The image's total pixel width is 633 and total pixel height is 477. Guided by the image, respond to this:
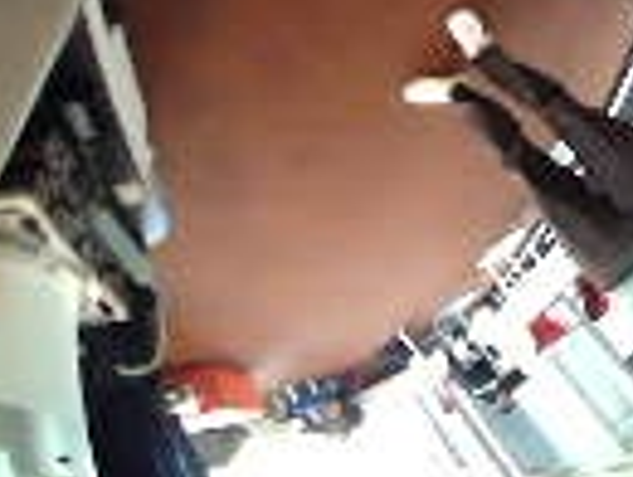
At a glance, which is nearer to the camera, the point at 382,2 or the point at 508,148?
the point at 382,2

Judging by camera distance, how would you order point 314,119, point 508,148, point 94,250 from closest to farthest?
point 94,250
point 508,148
point 314,119

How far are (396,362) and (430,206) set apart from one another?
345.2 cm

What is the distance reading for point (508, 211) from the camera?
283.5 cm

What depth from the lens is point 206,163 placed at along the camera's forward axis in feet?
3.926

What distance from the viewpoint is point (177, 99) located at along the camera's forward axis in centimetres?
95.2

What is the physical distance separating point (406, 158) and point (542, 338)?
2885 millimetres

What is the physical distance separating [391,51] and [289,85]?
0.360 m

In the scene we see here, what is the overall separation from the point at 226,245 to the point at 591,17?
2.092 m

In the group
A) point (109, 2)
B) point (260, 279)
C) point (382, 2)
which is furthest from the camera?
point (260, 279)

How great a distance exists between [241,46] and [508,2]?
3.329ft

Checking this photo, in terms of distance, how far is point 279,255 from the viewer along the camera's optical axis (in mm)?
1878

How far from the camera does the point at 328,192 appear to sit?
158.2 centimetres

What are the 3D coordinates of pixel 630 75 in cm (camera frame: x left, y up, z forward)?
(-228.6, 87.2, 193.6)

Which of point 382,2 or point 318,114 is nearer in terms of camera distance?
point 382,2

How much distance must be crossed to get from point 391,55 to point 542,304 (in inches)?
134.96

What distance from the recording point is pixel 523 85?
37.81 inches

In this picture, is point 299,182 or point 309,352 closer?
point 299,182

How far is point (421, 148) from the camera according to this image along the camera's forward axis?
1.580 m

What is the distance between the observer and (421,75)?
1198 mm

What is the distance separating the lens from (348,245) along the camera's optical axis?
6.763ft

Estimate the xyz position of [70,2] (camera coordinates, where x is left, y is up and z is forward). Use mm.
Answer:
(58, 44, 62)

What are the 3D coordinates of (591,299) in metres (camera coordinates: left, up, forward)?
(-2.191, -0.760, 2.811)
